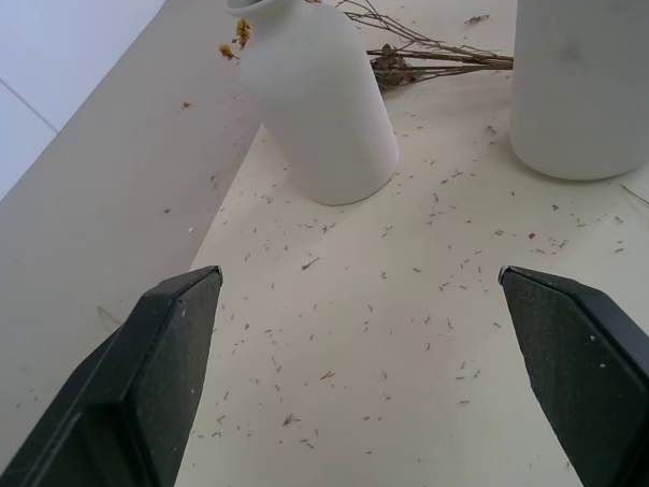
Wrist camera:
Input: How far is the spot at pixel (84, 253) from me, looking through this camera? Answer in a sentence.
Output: The spot at pixel (84, 253) sits 37.2 centimetres from the camera.
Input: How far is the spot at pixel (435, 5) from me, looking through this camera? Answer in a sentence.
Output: The spot at pixel (435, 5) sits 38.2 centimetres from the camera.
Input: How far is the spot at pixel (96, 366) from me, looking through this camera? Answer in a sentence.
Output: The spot at pixel (96, 366) sits 6.4 centimetres from the camera.
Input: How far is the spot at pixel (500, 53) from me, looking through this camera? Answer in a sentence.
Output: The spot at pixel (500, 53) sits 31.2 centimetres from the camera.
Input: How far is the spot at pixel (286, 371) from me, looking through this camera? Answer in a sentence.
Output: The spot at pixel (286, 371) sits 22.3 centimetres from the camera.
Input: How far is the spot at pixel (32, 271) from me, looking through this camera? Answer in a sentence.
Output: The spot at pixel (32, 271) sits 39.2 centimetres from the camera.
